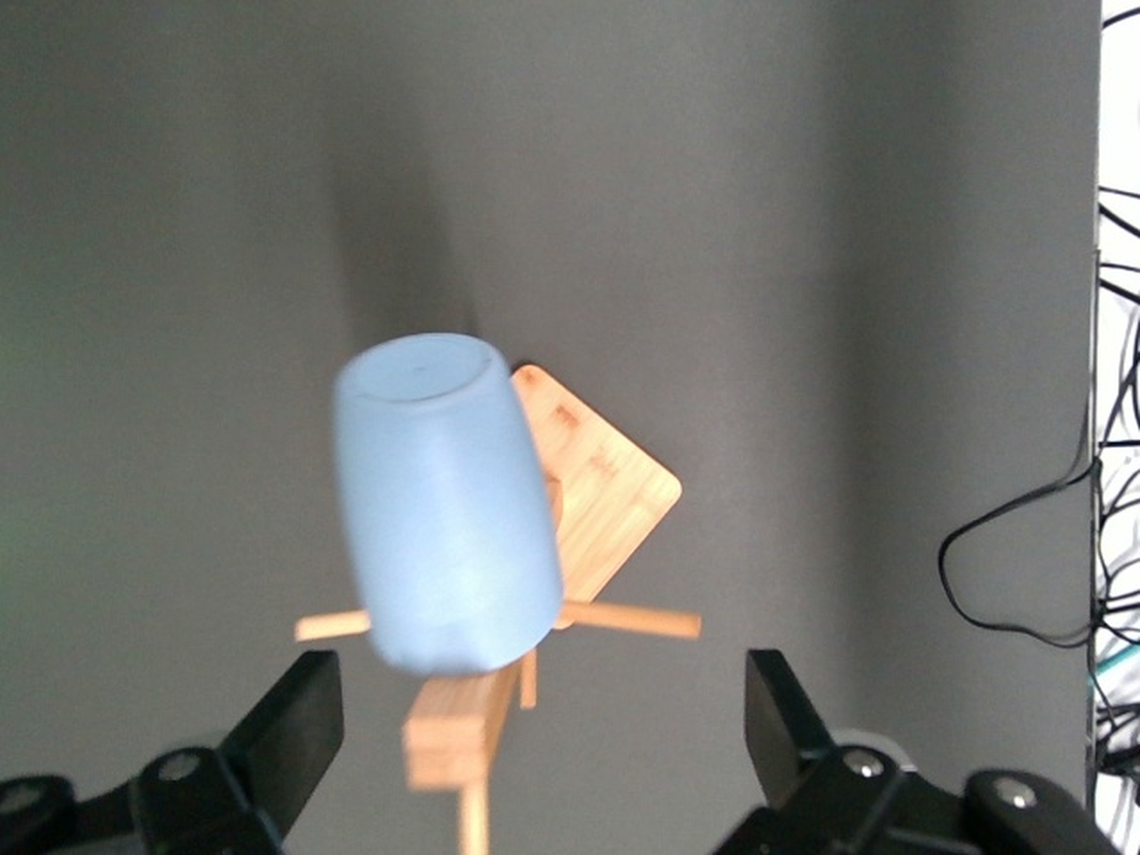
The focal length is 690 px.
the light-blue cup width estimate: 7 centimeters.
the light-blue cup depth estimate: 21 centimeters.
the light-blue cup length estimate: 11 centimeters.
